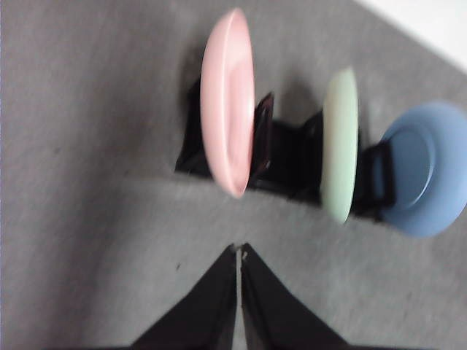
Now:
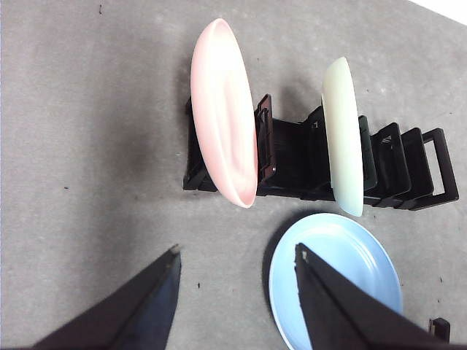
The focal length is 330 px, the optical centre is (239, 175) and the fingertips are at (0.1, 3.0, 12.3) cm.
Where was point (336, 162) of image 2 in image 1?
[329, 167]
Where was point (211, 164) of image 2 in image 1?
[211, 145]
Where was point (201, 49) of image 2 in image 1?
[216, 36]
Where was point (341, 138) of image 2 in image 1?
[338, 144]
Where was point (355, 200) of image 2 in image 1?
[342, 207]
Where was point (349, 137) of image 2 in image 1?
[346, 144]
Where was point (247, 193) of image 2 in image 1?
[239, 183]
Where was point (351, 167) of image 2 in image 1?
[344, 173]
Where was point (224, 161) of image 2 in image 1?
[225, 144]
